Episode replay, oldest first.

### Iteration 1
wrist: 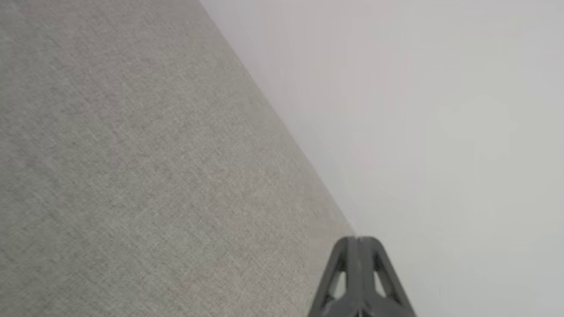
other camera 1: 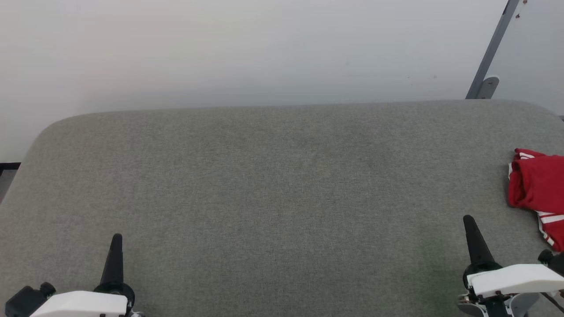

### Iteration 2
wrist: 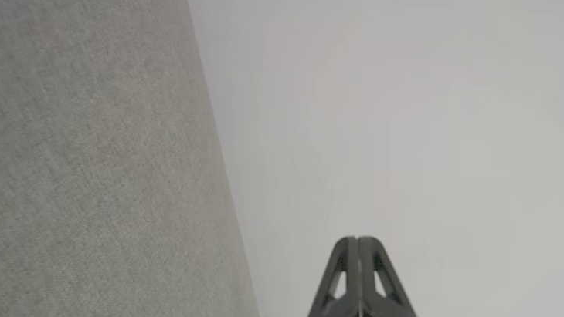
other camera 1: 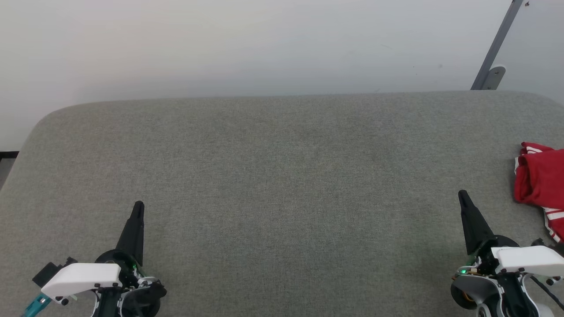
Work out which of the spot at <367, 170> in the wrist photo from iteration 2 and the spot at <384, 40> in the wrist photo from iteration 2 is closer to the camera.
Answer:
The spot at <384, 40> in the wrist photo from iteration 2 is closer.
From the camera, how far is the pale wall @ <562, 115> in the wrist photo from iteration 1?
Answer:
50.8cm from the camera.
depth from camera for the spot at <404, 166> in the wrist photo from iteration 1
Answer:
It's 62.5cm away.
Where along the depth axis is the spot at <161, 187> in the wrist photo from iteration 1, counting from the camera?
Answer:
The spot at <161, 187> in the wrist photo from iteration 1 sits about 24.3cm away.
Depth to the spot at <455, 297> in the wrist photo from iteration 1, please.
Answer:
About 70.3cm from the camera.
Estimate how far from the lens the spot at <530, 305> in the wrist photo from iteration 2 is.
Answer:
Around 58.5cm.
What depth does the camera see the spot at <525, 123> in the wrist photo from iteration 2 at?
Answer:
Around 47.3cm.
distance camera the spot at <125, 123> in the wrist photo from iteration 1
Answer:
Estimated at 24.8cm.
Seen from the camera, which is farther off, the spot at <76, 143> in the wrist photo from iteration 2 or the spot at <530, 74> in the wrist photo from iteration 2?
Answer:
The spot at <530, 74> in the wrist photo from iteration 2.
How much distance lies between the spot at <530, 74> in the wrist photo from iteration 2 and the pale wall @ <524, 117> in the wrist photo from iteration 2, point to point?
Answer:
The distance is about 5.9cm.
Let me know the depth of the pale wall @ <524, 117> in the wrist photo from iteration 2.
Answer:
Estimated at 47.1cm.
